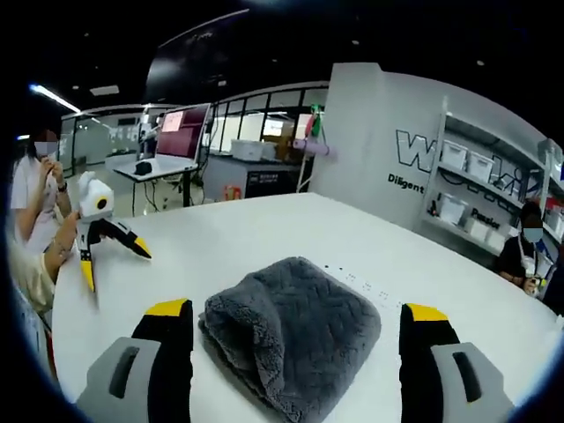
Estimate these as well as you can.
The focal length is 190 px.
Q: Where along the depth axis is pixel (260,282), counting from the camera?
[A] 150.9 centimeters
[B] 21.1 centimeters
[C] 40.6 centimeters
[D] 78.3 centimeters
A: B
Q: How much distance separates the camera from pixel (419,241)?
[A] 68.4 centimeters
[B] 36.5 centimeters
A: A
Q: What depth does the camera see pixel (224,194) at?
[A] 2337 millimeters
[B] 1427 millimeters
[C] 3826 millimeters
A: A
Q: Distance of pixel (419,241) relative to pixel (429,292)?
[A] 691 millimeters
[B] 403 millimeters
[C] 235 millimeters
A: B
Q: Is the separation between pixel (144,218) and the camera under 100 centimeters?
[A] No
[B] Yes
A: B
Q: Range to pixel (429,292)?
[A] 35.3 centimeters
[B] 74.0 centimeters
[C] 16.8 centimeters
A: A
